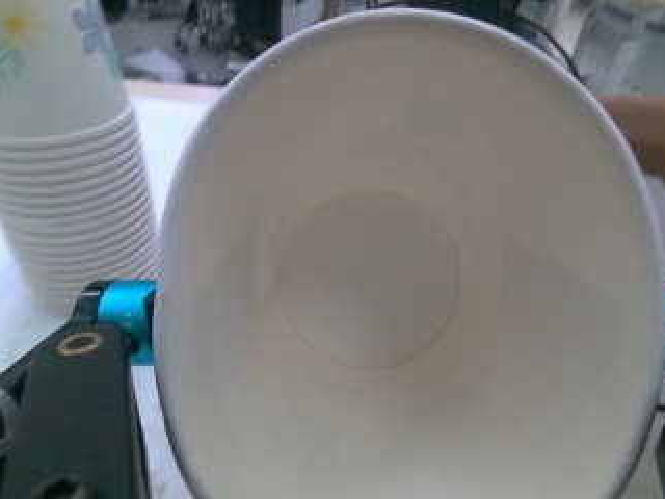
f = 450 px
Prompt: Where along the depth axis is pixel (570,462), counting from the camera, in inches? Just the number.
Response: 2.9

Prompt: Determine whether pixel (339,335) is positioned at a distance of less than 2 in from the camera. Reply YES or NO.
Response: NO

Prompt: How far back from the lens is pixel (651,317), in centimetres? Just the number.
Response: 7.1

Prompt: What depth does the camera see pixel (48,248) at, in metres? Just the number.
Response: 0.212

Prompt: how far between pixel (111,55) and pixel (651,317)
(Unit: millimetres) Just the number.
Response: 216

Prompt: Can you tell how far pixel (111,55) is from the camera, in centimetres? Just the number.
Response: 19.7

